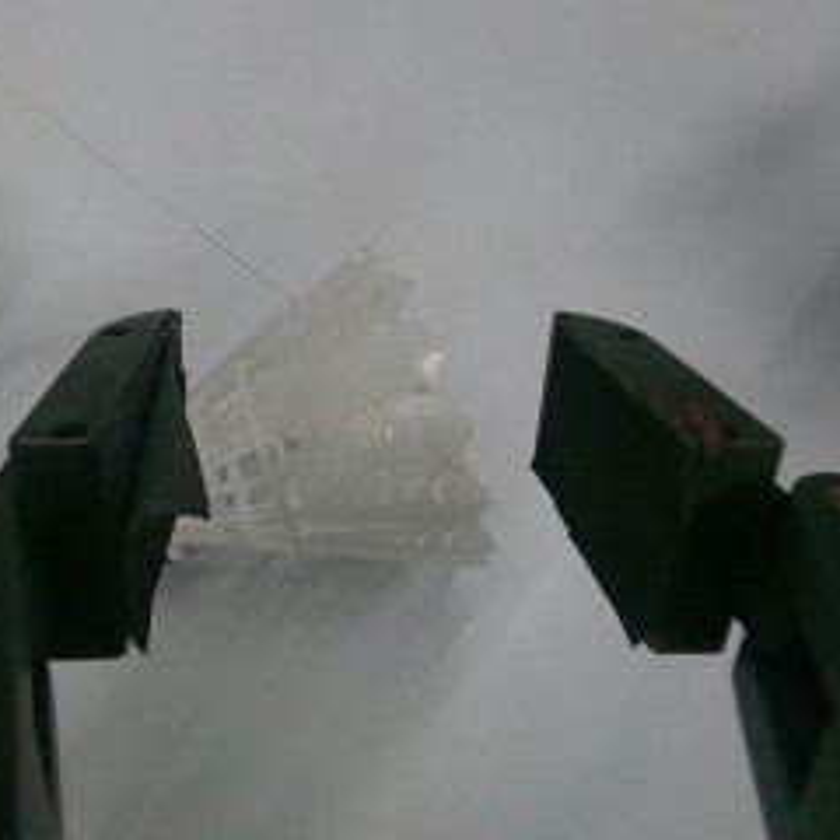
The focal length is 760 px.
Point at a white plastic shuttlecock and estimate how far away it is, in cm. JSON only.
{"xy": [344, 442], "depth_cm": 12.1}
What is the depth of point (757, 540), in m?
0.080
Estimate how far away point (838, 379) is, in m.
0.198
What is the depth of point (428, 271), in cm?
19.3
